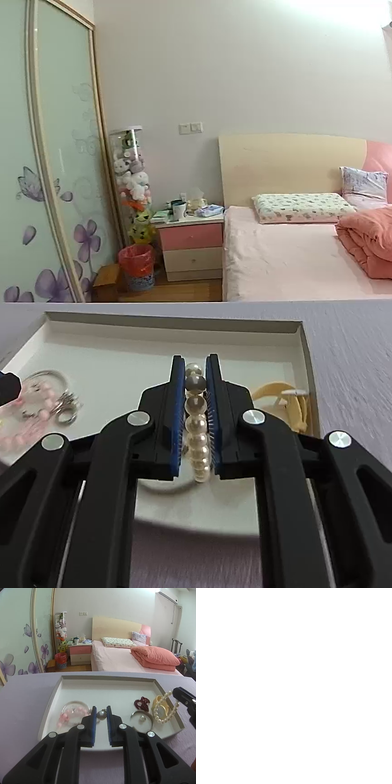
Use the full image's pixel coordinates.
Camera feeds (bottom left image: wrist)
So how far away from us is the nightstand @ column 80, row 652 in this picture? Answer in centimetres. About 176.7 centimetres.
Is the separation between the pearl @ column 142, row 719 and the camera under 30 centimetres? Yes.
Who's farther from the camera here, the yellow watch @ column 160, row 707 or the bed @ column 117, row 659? The bed.
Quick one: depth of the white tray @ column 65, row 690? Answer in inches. About 10.7 inches.
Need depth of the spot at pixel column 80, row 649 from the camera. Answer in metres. About 1.719 metres.
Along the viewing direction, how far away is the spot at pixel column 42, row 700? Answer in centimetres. About 23.7 centimetres.
